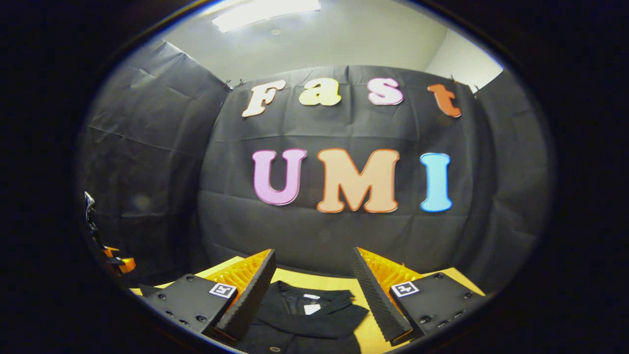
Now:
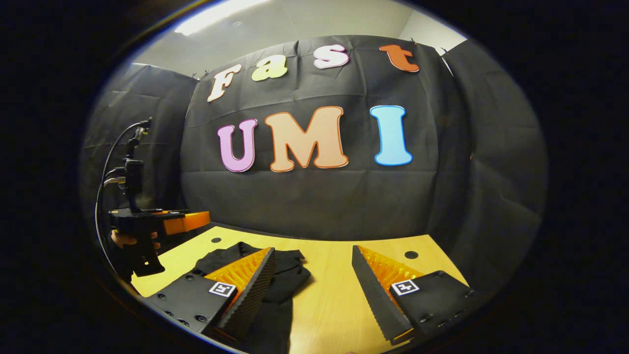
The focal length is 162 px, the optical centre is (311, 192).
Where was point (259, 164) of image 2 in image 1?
[301, 200]
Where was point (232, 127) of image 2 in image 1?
[273, 153]
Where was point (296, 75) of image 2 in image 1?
[349, 107]
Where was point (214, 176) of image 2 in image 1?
[241, 203]
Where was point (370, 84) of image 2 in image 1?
[422, 128]
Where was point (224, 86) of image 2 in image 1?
[264, 103]
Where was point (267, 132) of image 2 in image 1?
[316, 167]
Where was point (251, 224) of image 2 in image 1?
[285, 261]
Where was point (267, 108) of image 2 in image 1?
[317, 139]
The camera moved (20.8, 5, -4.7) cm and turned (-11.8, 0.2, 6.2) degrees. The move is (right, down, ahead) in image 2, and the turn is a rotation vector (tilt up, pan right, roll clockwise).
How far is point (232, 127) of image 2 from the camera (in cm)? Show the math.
Same point in image 1: (273, 153)
Lens distortion: too large to triangulate
Estimated depth ≈ 73.2 cm
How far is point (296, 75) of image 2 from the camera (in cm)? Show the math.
Same point in image 1: (349, 107)
Lens distortion: too large to triangulate
Estimated depth ≈ 62.2 cm
